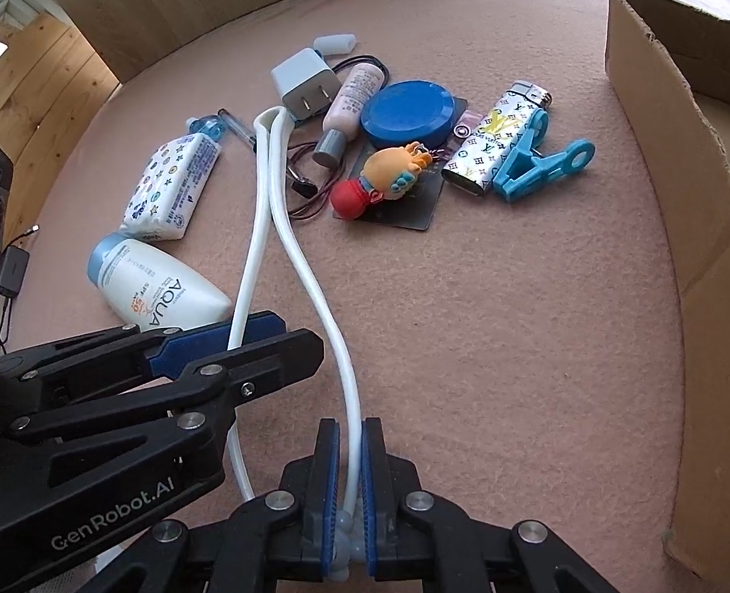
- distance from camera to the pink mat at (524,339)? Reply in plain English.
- Its depth is about 0.126 m.
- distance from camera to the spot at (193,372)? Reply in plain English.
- Its depth is about 0.096 m.
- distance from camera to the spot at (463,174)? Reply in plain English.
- Its depth is about 0.148 m.
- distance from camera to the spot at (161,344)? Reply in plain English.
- Its depth is about 0.122 m.
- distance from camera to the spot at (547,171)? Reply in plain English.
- Its depth is about 0.135 m.
